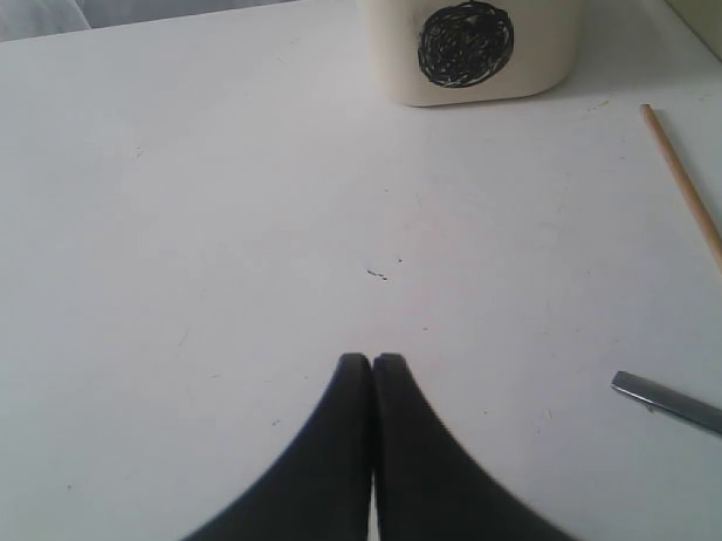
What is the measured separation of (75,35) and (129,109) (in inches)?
10.38

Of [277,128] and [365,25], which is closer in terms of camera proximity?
[365,25]

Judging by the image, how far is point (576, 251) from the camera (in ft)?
0.942

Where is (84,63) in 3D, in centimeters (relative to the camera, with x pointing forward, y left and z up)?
(59.6, 28.7, 21.5)

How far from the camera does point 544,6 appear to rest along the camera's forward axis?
32.7 centimetres

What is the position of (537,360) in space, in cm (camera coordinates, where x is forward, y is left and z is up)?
(24.4, -7.4, -3.7)

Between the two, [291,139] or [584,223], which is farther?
[291,139]

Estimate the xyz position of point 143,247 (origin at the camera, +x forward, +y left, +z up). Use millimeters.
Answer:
(344, 129, 14)

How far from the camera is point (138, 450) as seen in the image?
24.4cm

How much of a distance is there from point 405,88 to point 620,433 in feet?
0.859

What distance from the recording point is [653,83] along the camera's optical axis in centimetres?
39.1

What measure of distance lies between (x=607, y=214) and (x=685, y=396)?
0.364 feet

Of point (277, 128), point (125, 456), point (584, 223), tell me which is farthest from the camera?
point (277, 128)

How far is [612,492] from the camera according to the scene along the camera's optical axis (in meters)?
0.202

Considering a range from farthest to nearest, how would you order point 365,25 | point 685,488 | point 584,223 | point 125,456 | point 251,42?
1. point 251,42
2. point 365,25
3. point 584,223
4. point 125,456
5. point 685,488

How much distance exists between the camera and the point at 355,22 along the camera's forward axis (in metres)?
0.577

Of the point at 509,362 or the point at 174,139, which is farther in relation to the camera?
the point at 174,139

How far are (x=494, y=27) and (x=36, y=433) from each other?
316mm

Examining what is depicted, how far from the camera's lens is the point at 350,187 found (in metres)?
0.356

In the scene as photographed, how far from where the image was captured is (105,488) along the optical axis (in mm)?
234

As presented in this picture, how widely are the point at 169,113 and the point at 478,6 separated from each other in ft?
0.901

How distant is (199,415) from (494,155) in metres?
0.230

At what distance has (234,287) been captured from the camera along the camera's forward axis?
12.03 inches
